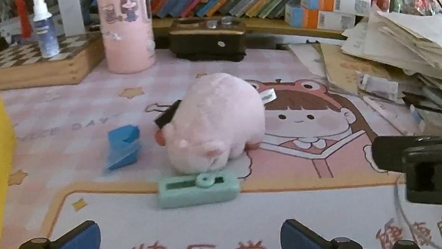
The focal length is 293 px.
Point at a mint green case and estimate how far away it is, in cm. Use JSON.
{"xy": [197, 189], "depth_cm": 23.7}
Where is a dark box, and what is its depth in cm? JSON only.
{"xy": [208, 39], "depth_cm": 46.4}
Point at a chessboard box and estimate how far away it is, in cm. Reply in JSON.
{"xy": [51, 63], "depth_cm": 43.0}
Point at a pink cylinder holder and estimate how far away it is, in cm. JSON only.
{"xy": [126, 22], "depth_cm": 41.0}
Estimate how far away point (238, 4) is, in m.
0.570
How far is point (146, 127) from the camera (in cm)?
33.9
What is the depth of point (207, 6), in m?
0.573
